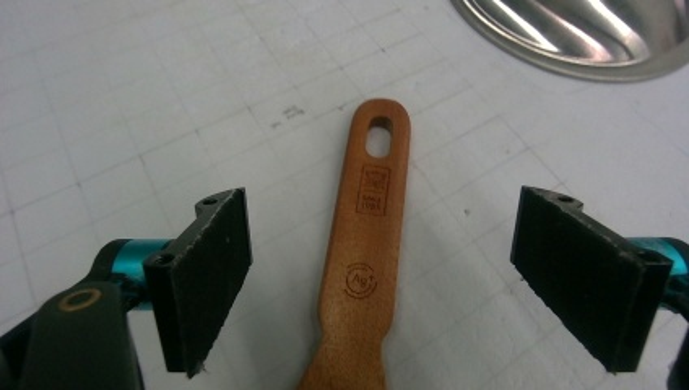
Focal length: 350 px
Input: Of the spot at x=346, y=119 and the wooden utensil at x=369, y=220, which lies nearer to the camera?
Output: The wooden utensil at x=369, y=220
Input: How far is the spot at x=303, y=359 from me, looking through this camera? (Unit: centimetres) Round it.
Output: ~11cm
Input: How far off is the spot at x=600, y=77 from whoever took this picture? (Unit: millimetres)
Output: ~166mm
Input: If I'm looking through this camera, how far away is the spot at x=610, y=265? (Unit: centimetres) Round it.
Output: ~7cm
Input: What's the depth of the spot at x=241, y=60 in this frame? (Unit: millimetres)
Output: ~165mm
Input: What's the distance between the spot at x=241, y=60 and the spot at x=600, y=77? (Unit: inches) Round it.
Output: ~7in
